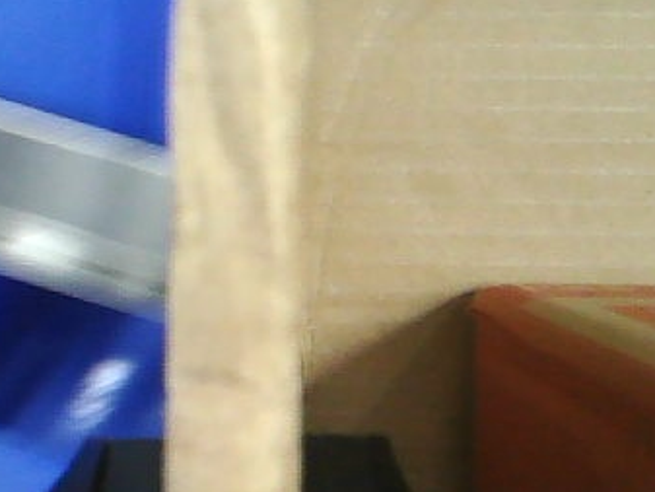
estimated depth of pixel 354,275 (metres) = 0.22
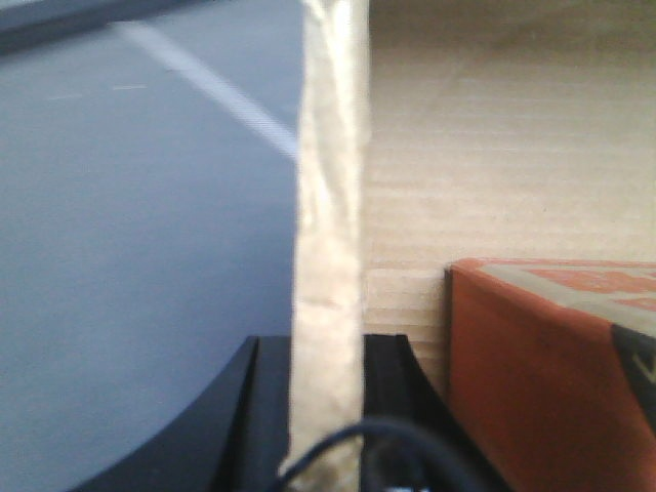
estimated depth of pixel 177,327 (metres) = 0.50
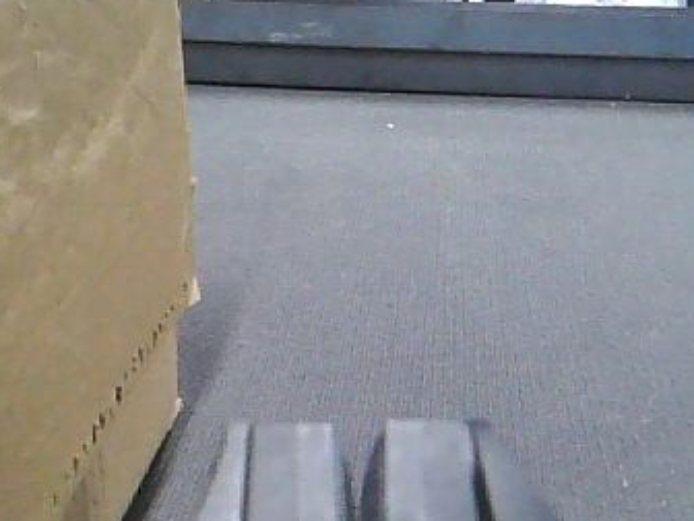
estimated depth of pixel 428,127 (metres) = 0.85
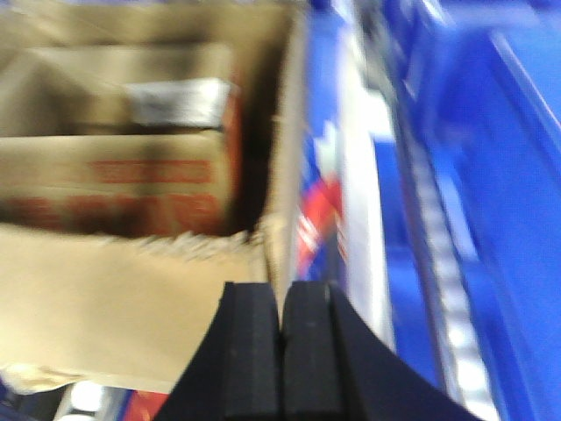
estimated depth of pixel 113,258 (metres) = 0.23
